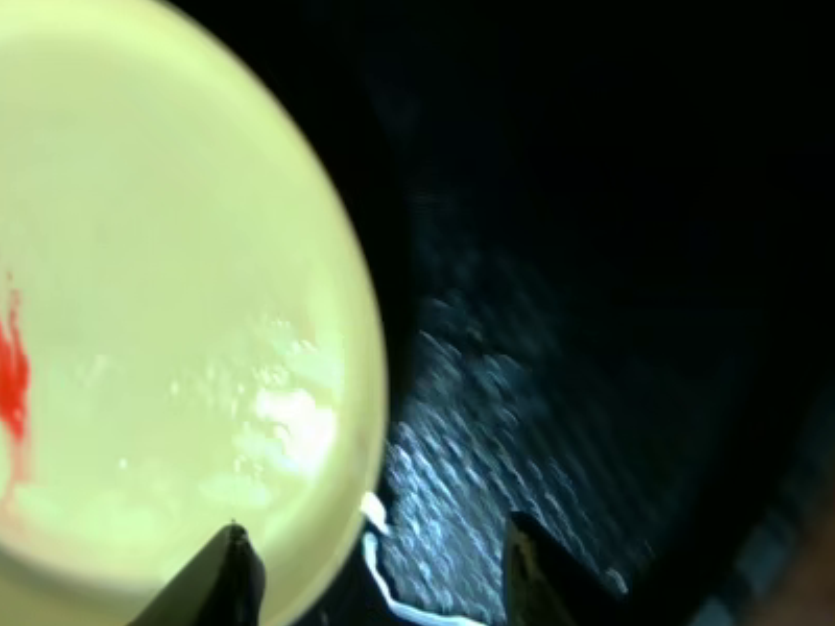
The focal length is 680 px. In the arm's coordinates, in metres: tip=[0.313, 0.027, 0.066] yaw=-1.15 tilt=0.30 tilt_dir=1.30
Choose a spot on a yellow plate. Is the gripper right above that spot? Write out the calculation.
Yellow plate: pixel (57, 297)
Where the gripper would land: (429, 404)
Offset right in the image ~ -0.098 m
Offset up in the image ~ 0.021 m
Image right, in the arm's axes = (cos(yaw), sin(yaw)) = (cos(-1.15), sin(-1.15)) = (0.408, -0.913)
Image up, in the arm's axes = (-sin(yaw), cos(yaw)) = (0.913, 0.408)
Move = offset right * image right + offset up * image up = -0.098 * (0.408, -0.913) + 0.021 * (0.913, 0.408) = (-0.021, 0.098) m
New position = tip + move = (0.313, 0.027) + (-0.021, 0.098) = (0.292, 0.125) m
Length of the move = sqrt((-0.021)**2 + 0.098**2) = 0.100 m
Lined up (within 0.02 m)? 0.100 >= 0.02, so no
